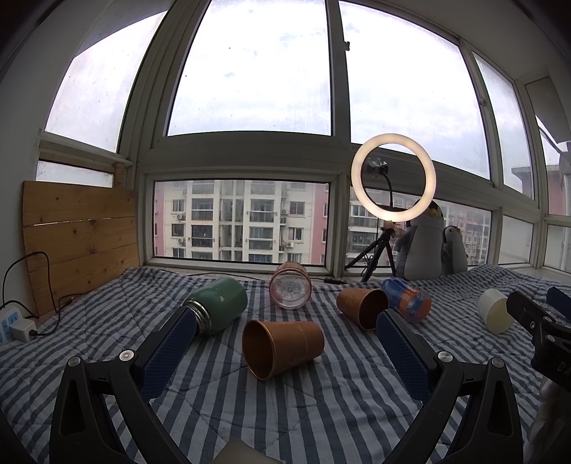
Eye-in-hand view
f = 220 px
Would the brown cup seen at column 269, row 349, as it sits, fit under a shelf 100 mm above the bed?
Yes.
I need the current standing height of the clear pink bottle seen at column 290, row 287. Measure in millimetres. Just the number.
79
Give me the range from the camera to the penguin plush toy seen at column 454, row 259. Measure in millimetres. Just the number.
655
